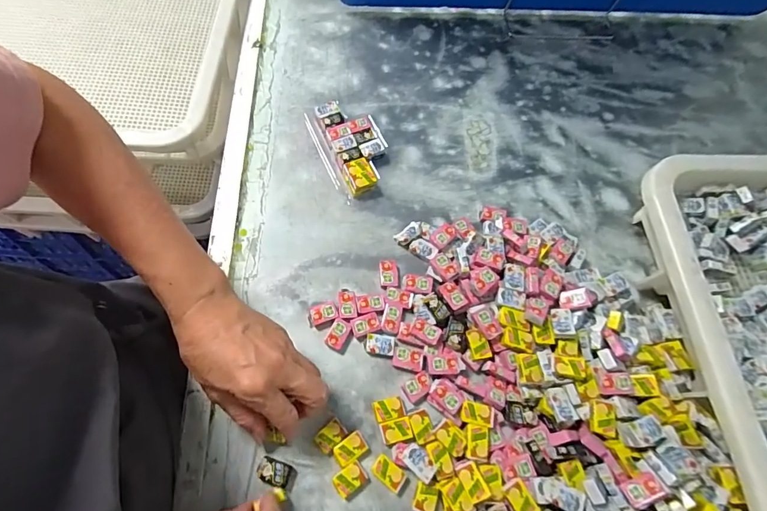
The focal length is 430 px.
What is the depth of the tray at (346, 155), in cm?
49.1
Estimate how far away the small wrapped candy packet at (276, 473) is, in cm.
35.0
